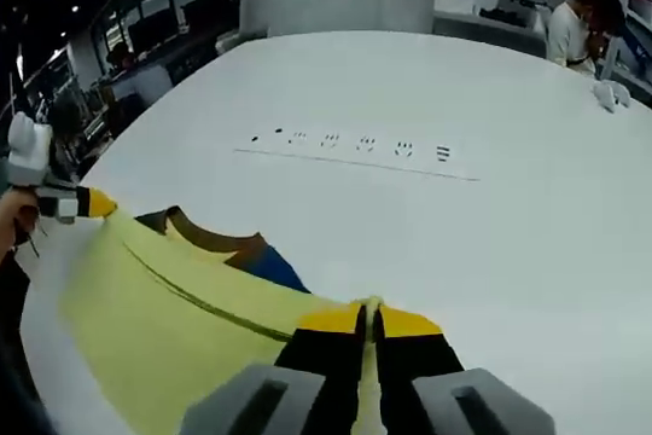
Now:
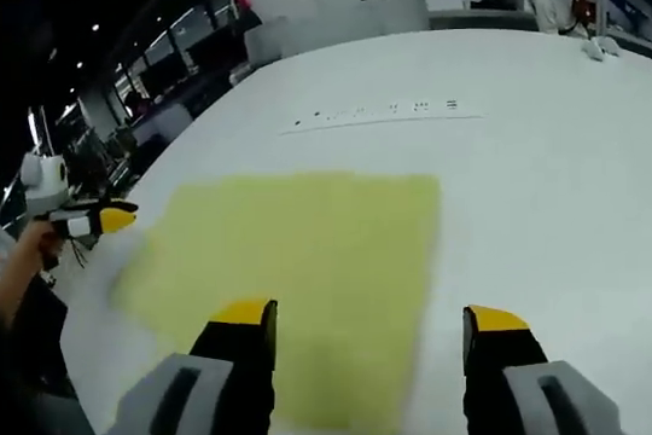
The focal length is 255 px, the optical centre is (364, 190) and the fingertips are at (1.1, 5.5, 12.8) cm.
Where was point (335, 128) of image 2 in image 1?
[295, 159]
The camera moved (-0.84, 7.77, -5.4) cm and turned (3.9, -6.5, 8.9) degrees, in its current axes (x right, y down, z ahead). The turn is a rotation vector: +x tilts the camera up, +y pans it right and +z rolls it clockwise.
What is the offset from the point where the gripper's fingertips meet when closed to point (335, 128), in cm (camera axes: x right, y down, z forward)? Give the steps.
In image 1: (295, 159)
Lens distortion: small
Corrected for the turn = (295, 159) rotated by (-3.9, 6.5, -8.9) degrees = (323, 185)
Disparity in y = 185 − 128 = 57 px
Pixels from centre = 185 − 190 = -5 px
Depth = (focal length × move down − pixels from centre × move ahead) / disparity = (255 × 7.77 − (-5) × (-5.4)) / 57 = (1981.35 − 27) / 57 = 1954.35 / 57 = 34.3 cm
Right of the camera ≈ -4.0 cm
Down from the camera ≈ -8.5 cm
Offset = (right, down, depth) − fingertips = (-4.0, -8.5, 34.3) − (1.1, 5.5, 12.8) = (-5.1, -14.0, 21.5) cm
Between the fingers? no
